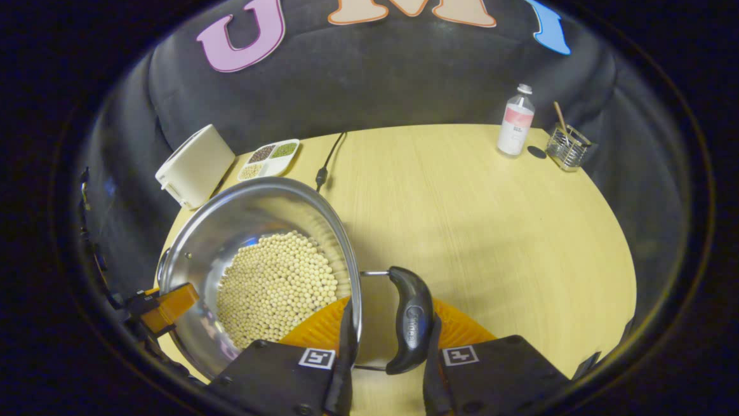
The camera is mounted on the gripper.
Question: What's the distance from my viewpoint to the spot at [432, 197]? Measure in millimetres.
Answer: 330

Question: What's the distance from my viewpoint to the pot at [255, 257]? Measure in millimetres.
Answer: 222

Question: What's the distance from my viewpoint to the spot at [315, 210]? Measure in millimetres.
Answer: 168

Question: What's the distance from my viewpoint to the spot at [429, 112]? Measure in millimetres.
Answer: 461

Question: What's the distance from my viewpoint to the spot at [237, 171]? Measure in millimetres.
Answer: 461

